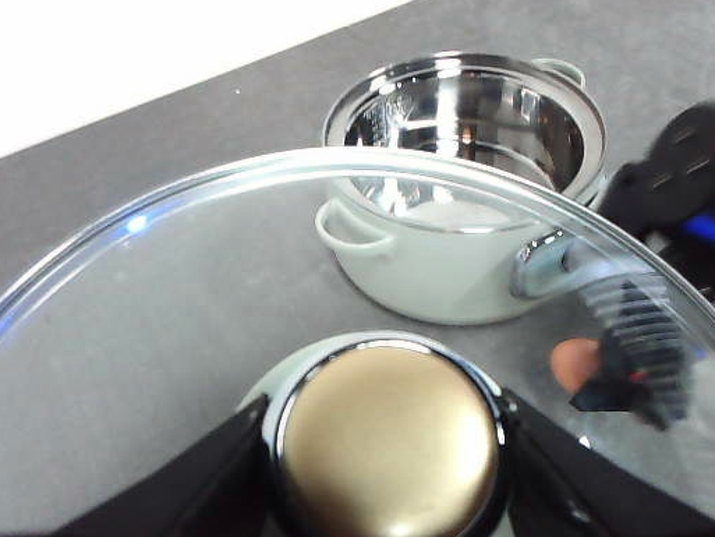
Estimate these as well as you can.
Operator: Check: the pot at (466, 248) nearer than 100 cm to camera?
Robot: Yes.
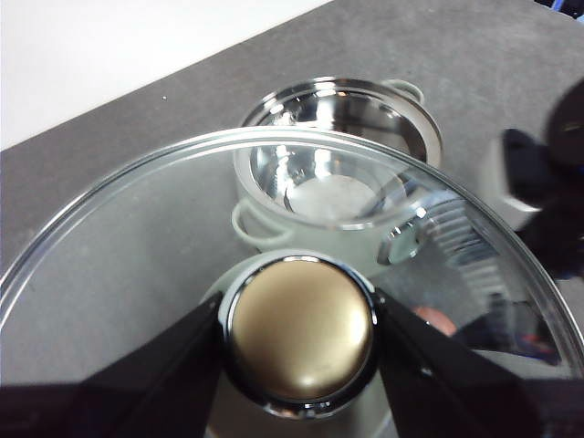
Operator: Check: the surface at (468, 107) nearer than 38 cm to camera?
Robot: No.
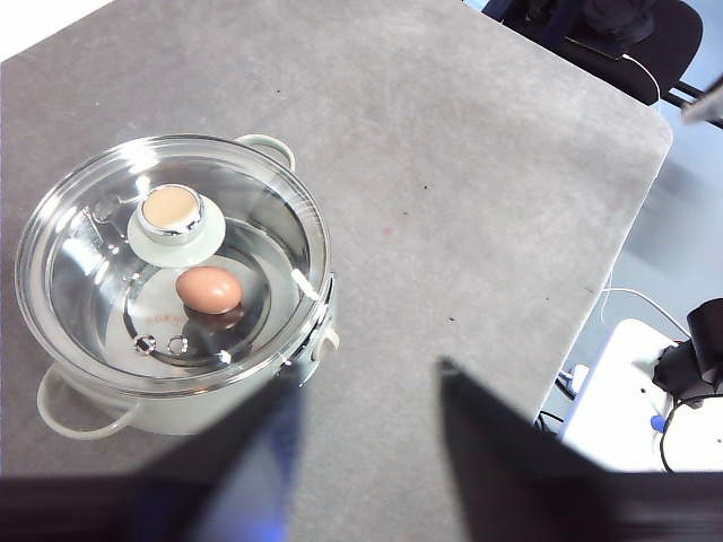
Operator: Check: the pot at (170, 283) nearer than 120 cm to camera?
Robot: Yes.
